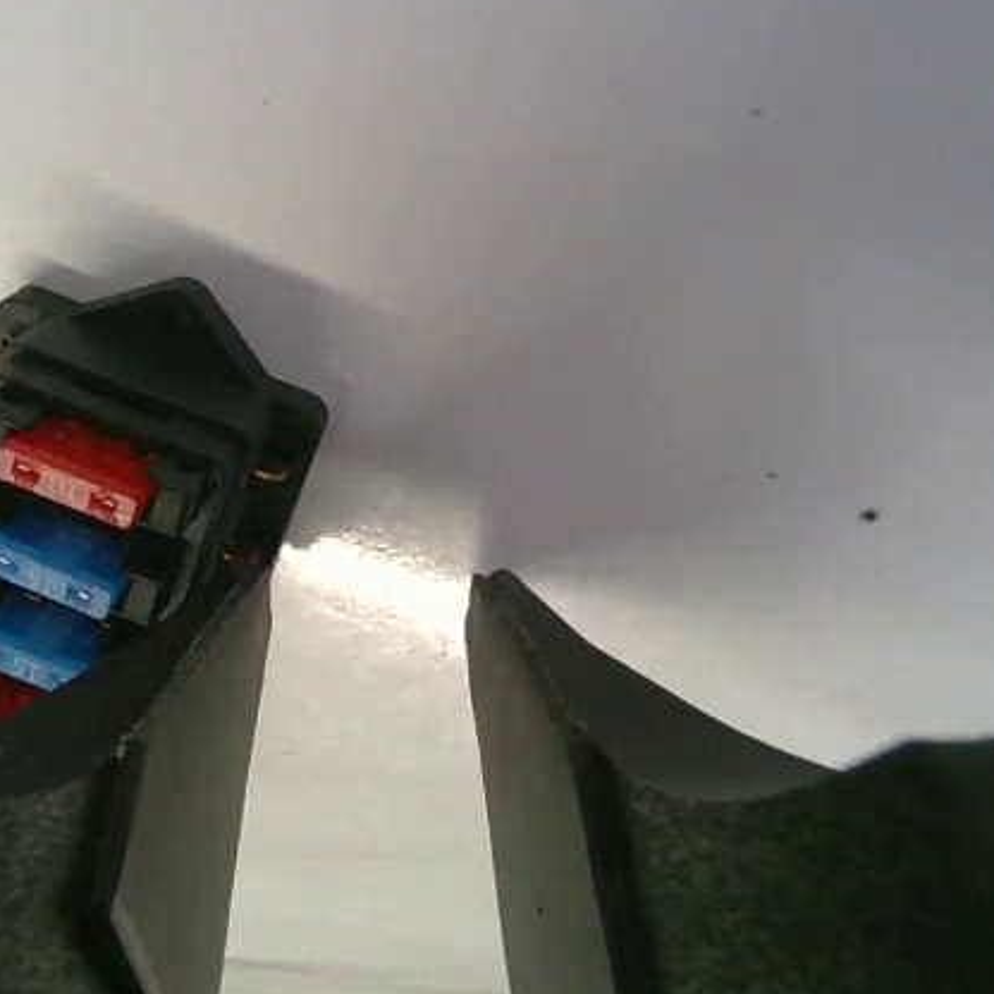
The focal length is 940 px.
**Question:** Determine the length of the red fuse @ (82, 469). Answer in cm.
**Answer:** 2.0 cm.

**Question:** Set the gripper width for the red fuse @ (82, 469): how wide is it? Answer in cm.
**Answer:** 1.1 cm.

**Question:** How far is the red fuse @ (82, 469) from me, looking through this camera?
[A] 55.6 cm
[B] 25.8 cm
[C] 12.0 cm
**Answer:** C

